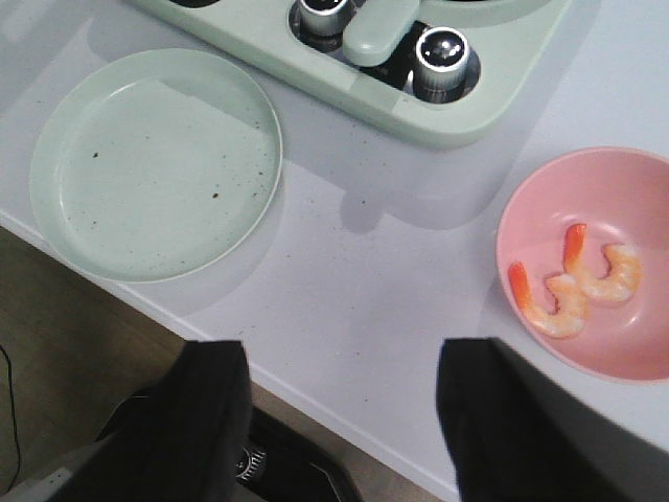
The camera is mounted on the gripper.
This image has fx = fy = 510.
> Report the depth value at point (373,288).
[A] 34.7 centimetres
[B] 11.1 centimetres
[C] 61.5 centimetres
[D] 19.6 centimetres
[A] 34.7 centimetres
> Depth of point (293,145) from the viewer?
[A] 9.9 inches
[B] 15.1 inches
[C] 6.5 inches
[B] 15.1 inches
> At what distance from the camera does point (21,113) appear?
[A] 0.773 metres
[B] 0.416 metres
[B] 0.416 metres
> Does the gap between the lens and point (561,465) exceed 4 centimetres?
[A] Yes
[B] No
[A] Yes
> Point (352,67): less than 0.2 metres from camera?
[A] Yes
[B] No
[B] No
